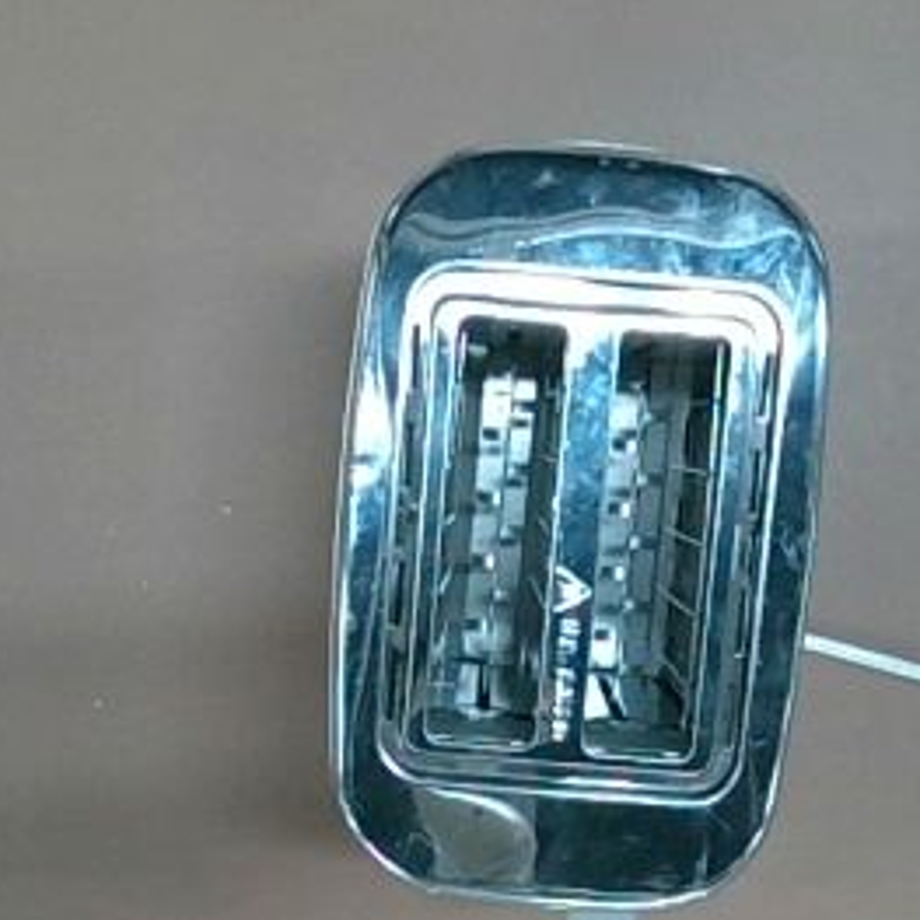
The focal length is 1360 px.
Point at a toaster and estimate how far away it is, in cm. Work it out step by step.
Location: (578, 564)
Opposite edges: (542, 901), (609, 152)
Apparent size = √((609 − 542)² + (901 − 152)²) = 752 px
Physical size ≈ 24.7 cm
Depth = focal length × physical size / apparent size = 1360 × 24.7 / 752 = 44.7 cm
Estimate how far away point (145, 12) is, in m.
0.595
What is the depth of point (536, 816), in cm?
45.3
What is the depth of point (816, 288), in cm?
43.4
